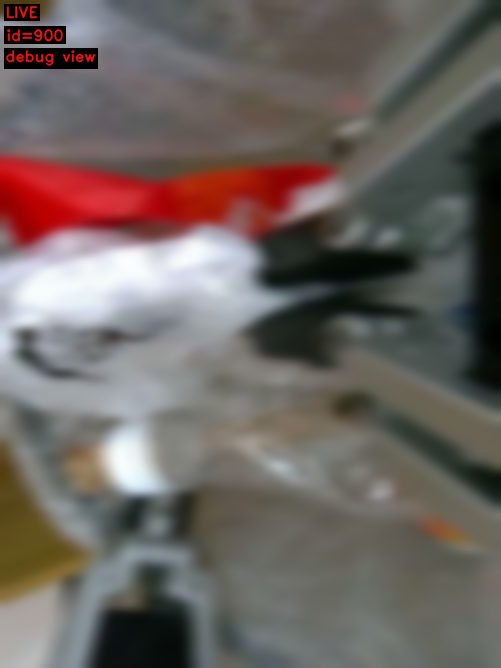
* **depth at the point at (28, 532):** 32.1 centimeters
